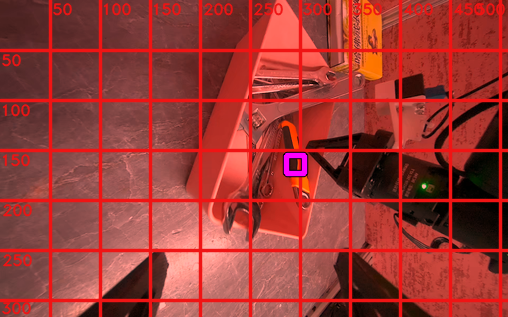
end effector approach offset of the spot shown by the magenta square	0.156 m
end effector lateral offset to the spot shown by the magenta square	0.060 m right
